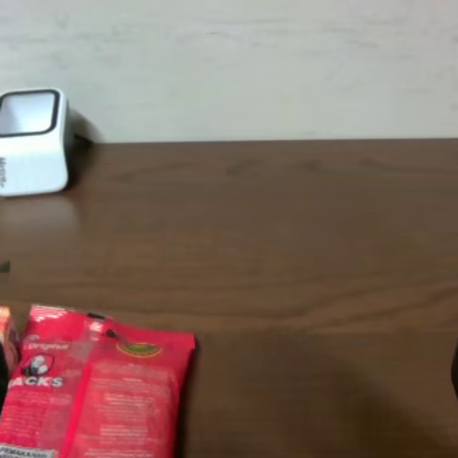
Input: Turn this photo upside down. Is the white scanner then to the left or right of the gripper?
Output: right
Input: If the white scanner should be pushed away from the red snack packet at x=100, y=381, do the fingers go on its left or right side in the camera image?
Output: right
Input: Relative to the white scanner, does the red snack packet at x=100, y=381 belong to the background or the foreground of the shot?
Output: the foreground
